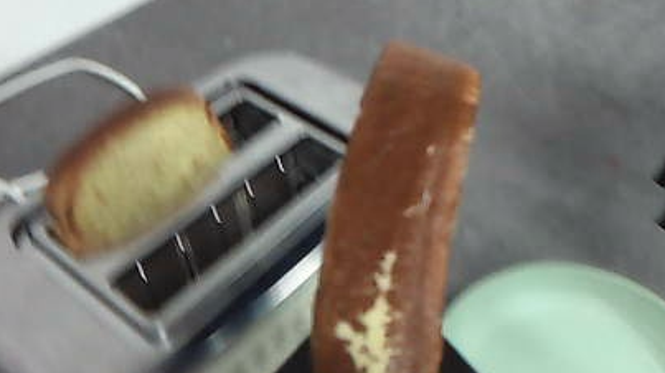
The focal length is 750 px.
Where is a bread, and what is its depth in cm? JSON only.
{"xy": [141, 165], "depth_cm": 39.8}
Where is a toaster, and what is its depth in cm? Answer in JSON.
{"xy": [129, 350], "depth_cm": 33.9}
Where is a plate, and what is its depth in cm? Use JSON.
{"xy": [599, 367], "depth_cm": 53.5}
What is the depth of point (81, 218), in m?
0.383
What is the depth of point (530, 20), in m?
0.847
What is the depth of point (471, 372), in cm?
9.8
